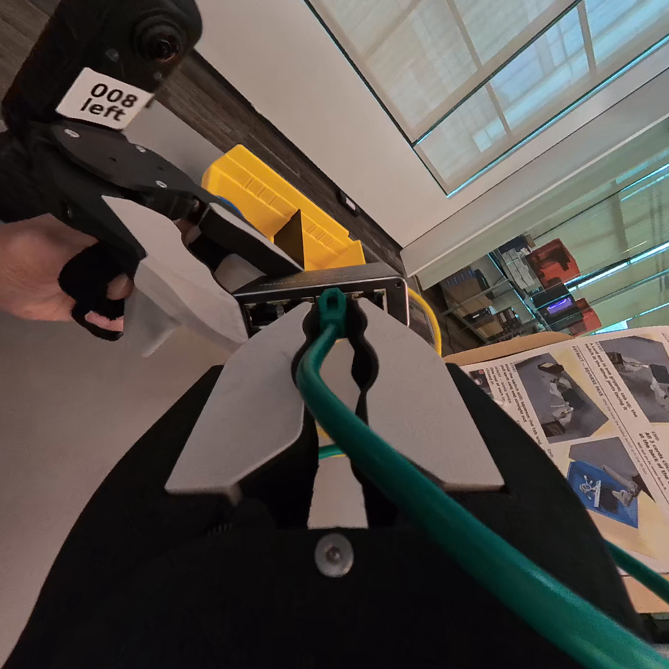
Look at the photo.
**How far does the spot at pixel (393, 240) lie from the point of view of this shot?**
It's about 151.9 inches away.

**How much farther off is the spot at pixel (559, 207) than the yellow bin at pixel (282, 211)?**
It's 99.6 inches farther away.

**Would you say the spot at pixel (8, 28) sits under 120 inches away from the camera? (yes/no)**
Yes.

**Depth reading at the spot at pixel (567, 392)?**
Its depth is about 18.2 inches.

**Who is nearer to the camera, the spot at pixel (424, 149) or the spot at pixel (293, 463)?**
The spot at pixel (293, 463) is closer.

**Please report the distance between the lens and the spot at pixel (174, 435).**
I'd estimate 3.0 inches.

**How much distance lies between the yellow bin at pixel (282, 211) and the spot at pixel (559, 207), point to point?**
Roughly 139.5 inches.

